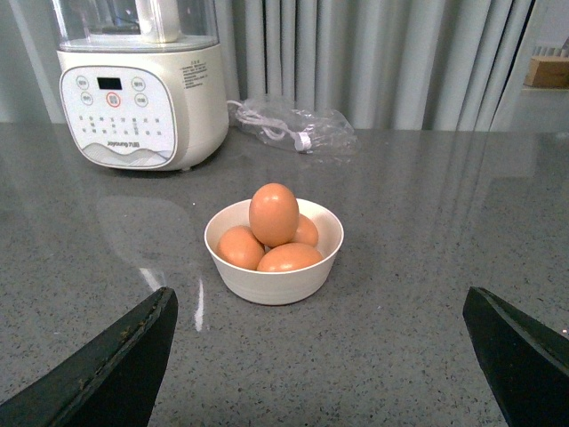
### What is the Euclidean distance between the round white bowl seen at [275, 281] and the spot at pixel [169, 55]? Give it in m.
0.321 metres.

### is the round white bowl seen at [275, 281] closer than 0.2 metres to the camera
No.

### Where along the depth axis is the spot at pixel [93, 77], counting from the camera? Give it in m.
0.428 metres.

### For the spot at pixel [197, 99] and the spot at pixel [410, 395], how much farther from the camera is the first? Give it in m.
0.247 metres.

### Given 0.7 metres, is the spot at pixel [99, 121] nearer the camera than that?
Yes.

